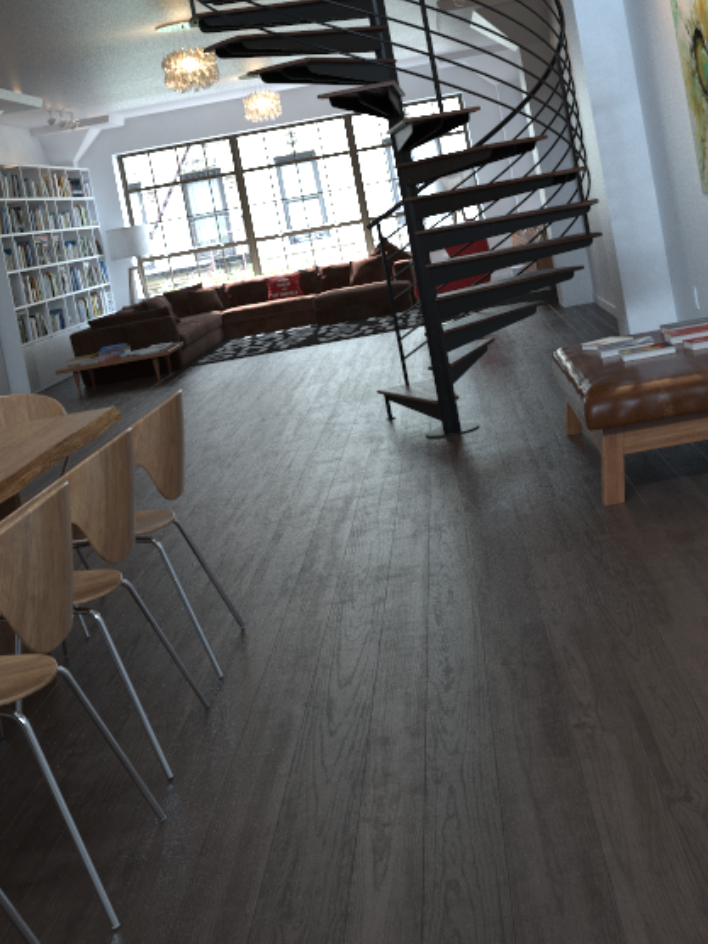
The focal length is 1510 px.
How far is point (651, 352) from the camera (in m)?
6.457
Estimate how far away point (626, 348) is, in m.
6.718
